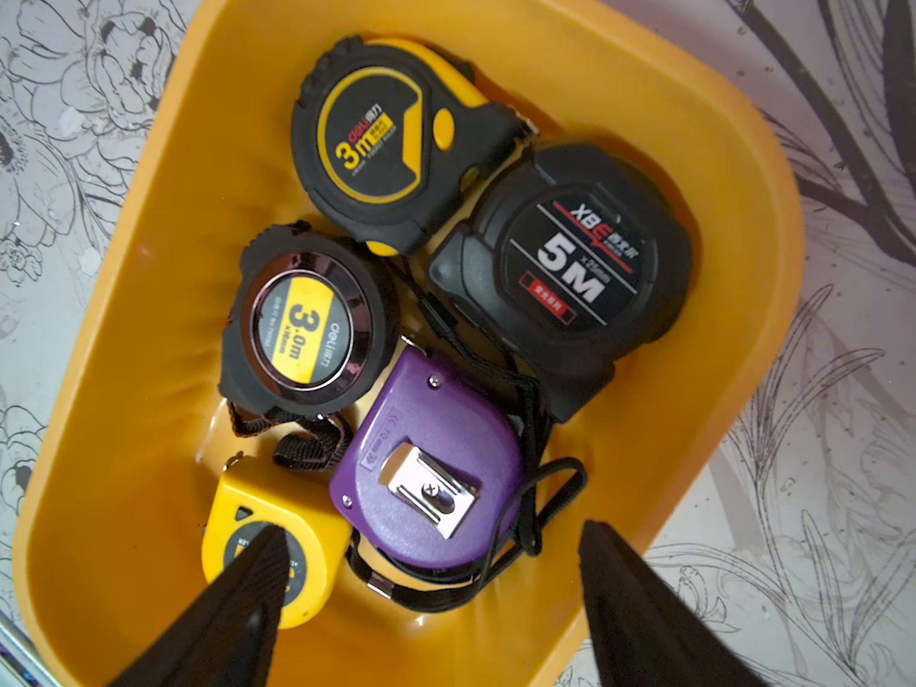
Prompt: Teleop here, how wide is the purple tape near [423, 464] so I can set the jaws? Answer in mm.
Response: 56 millimetres, roughly.

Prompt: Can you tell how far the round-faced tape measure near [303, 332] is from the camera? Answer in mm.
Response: 137 millimetres from the camera.

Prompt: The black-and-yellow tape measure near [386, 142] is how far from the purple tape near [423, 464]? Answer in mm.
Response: Close to 100 millimetres.

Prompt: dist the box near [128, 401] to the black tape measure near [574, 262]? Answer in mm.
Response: That's roughly 157 millimetres.

